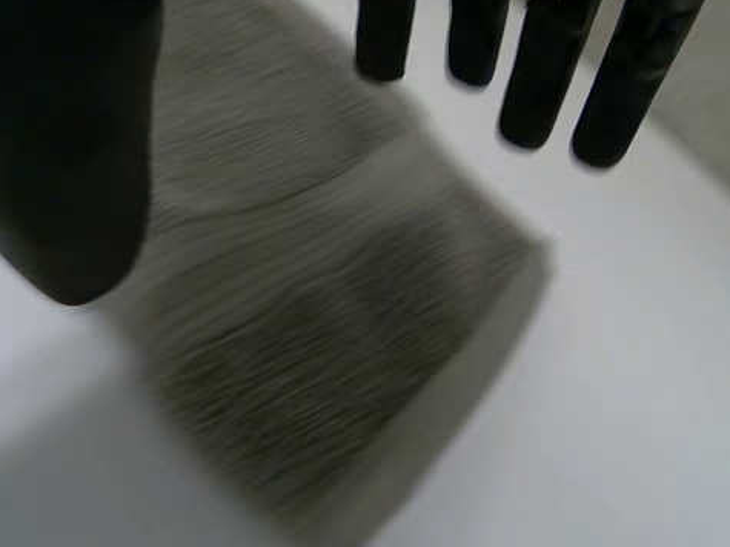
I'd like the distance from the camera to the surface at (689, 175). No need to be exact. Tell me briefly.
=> 22 in.
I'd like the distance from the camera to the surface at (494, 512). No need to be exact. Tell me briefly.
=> 8 in.
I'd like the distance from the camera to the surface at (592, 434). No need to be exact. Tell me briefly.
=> 10 in.
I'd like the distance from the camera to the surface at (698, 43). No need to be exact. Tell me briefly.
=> 21 in.
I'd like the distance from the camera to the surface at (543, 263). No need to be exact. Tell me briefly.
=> 13 in.
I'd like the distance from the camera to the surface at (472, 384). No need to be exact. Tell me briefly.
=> 10 in.
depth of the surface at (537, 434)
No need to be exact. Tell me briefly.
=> About 10 in from the camera.
